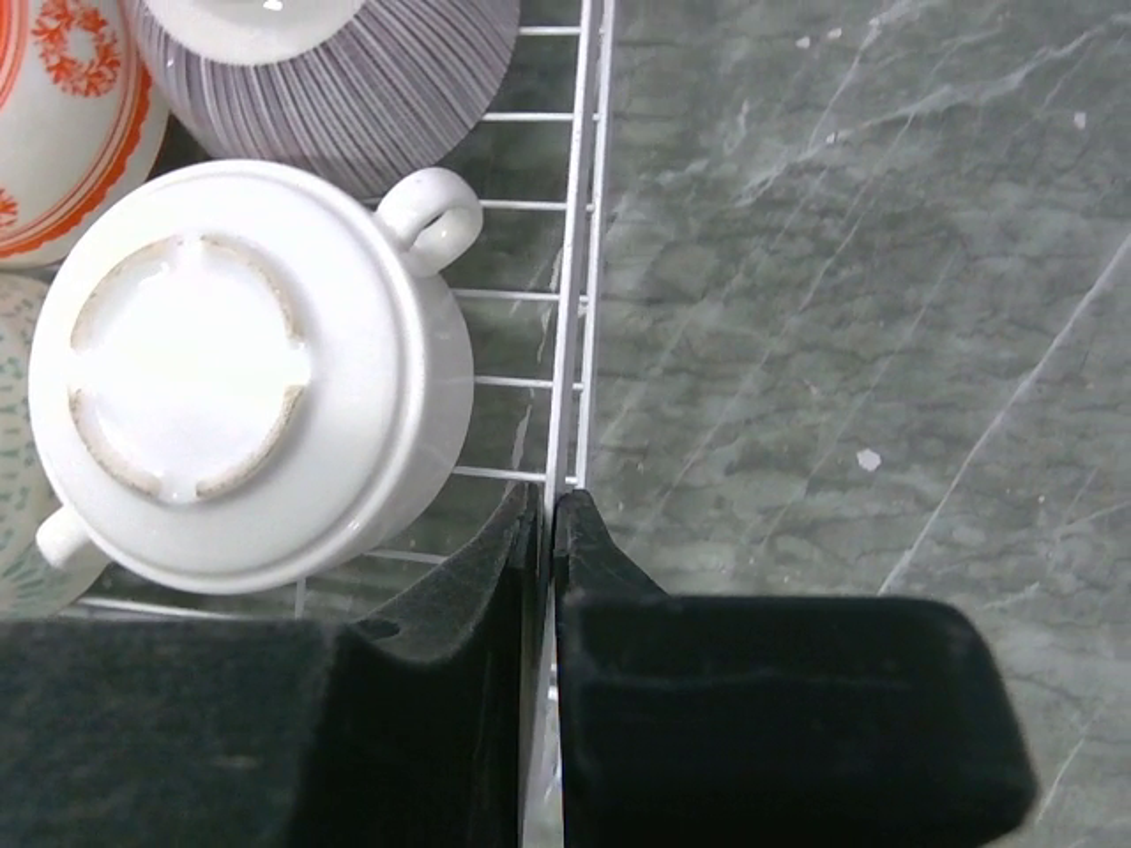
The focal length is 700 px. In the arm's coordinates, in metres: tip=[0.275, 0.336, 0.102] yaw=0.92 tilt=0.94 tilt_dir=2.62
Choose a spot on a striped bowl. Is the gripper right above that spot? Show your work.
Striped bowl: at (356, 92)
Going straight down, the gripper lands at: (616, 480)
Error right in the picture ≈ -0.055 m
Error up in the picture ≈ 0.099 m
Picture right, in the arm's axes = (cos(yaw), sin(yaw)) = (cos(0.92), sin(0.92)) = (0.606, 0.796)
Picture up, in the arm's axes = (-sin(yaw), cos(yaw)) = (-0.796, 0.606)
Move = error right × picture right + error up × picture up = -0.055 × (0.606, 0.796) + 0.099 × (-0.796, 0.606) = (-0.112, 0.016) m
Target = tip + move = (0.275, 0.336) + (-0.112, 0.016) = (0.163, 0.352) m
Length of the move = √((-0.112)² + 0.016²) = 0.113 m
Lined up (within 0.02 m)? 0.113 ≥ 0.02, so no
